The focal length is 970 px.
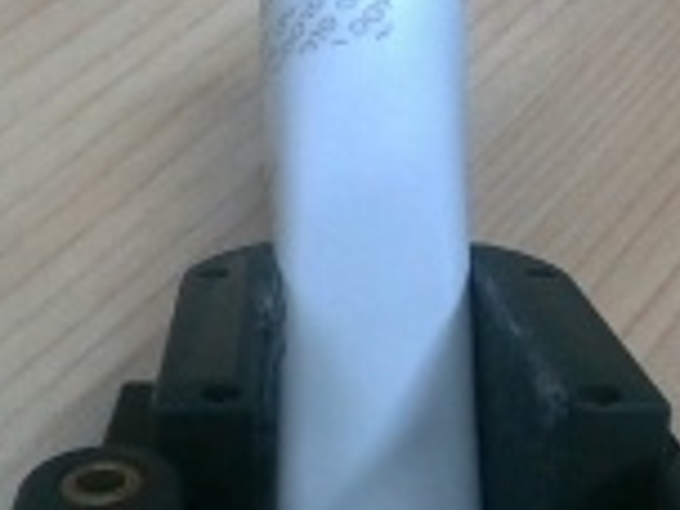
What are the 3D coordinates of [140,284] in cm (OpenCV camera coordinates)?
(-2.8, 0.4, 13.3)

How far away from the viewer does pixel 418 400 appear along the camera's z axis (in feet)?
0.297

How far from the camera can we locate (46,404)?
125 mm

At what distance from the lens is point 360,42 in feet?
0.320

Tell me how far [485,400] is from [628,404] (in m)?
0.020

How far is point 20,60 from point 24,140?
1.5 cm

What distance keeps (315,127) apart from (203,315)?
0.073 feet

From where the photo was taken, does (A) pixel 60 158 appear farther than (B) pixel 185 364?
Yes

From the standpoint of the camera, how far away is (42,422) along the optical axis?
0.124 meters

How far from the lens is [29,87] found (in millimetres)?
147

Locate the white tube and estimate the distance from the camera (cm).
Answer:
[364,212], 9.4 cm

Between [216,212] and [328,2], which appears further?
[216,212]

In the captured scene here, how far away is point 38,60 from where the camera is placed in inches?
5.87

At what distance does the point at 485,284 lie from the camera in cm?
9.6

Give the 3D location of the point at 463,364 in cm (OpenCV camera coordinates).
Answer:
(1.2, 1.1, 9.4)

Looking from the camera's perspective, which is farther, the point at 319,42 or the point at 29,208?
the point at 29,208

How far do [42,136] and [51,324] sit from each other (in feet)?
0.100

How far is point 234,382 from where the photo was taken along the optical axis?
7.8 cm
